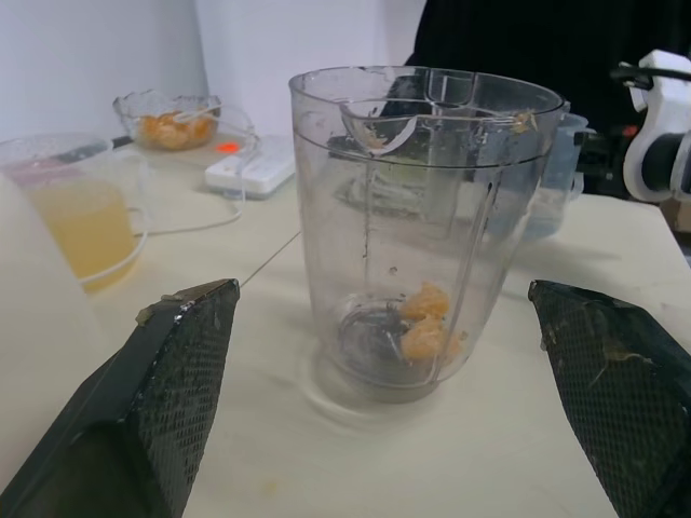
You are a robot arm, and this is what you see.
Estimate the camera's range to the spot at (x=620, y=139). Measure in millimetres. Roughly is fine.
about 325mm
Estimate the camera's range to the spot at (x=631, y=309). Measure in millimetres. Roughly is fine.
about 74mm
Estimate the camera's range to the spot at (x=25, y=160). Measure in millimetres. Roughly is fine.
about 332mm
